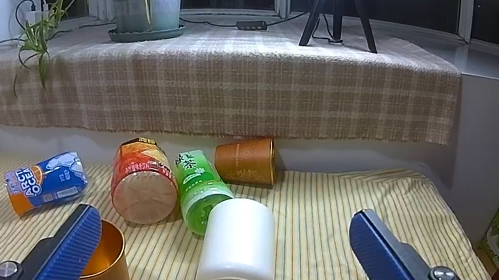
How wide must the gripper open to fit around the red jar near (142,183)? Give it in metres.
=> 0.076 m
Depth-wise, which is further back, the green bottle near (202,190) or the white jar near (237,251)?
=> The green bottle
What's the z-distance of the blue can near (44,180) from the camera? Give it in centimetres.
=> 36.0 cm
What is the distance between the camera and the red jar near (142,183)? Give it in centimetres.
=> 33.8 cm
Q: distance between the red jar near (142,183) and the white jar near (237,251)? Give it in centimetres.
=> 14.9 cm
